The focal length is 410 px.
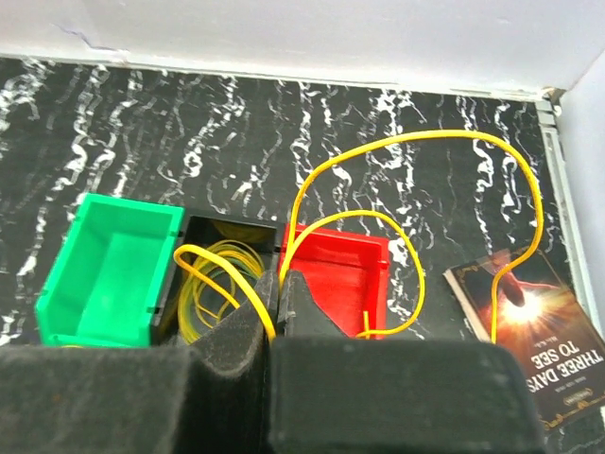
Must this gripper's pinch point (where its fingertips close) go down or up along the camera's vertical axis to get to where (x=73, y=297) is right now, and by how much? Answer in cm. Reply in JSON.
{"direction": "down", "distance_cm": 6.2}

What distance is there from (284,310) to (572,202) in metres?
0.65

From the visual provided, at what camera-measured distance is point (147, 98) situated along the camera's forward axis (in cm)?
65.2

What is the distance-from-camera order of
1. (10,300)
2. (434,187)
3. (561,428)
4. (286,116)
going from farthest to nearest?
(286,116) → (434,187) → (10,300) → (561,428)

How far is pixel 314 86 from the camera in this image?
67.7 cm

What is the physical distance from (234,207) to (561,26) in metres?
0.54

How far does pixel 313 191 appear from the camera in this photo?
58.8cm

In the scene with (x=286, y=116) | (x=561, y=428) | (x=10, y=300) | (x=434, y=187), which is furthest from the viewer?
(x=286, y=116)

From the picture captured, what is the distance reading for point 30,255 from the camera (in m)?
0.53

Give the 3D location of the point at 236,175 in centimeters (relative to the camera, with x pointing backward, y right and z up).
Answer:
(-59.5, -9.5, 7.5)

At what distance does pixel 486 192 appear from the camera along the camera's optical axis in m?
0.60

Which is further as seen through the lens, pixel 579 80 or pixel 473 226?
pixel 579 80

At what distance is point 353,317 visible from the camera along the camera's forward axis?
506 millimetres

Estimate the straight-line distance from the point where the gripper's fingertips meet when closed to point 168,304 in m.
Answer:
0.33

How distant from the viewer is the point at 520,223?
577mm

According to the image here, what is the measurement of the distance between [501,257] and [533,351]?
12.2 centimetres

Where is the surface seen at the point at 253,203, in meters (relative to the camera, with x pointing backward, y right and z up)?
(-0.575, -0.068, 0.032)

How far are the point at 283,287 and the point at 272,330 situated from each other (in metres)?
0.03

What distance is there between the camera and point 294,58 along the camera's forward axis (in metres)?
0.67

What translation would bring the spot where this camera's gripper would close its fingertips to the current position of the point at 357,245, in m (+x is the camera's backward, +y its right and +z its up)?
(-0.330, 0.072, -0.002)

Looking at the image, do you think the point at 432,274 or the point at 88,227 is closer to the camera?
the point at 88,227

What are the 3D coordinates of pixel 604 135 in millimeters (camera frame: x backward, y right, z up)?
(-585, 435, 131)

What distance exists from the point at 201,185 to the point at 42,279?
0.24m

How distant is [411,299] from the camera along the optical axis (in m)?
0.52

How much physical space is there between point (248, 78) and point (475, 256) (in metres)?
0.45

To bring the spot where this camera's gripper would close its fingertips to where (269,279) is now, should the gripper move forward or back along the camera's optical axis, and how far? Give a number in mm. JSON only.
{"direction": "back", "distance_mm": 21}

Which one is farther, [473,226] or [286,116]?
[286,116]
